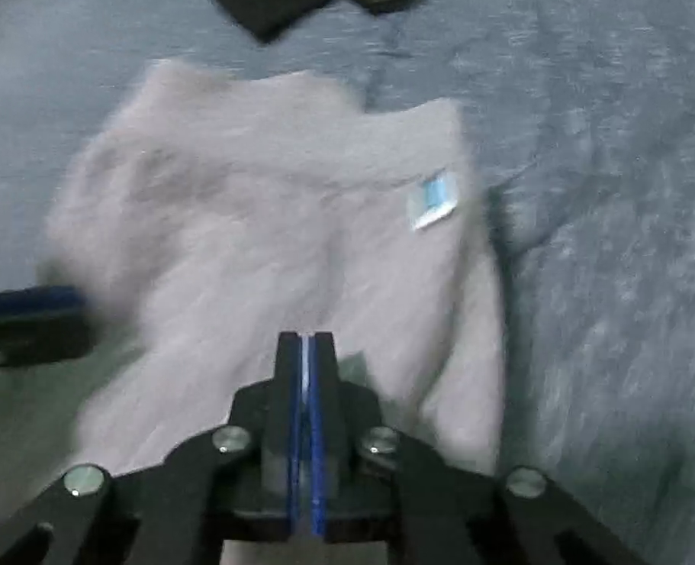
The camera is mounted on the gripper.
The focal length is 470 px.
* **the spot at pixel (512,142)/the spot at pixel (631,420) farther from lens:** The spot at pixel (512,142)
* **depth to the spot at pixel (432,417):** 5.5 inches
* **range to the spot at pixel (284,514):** 2.8 inches
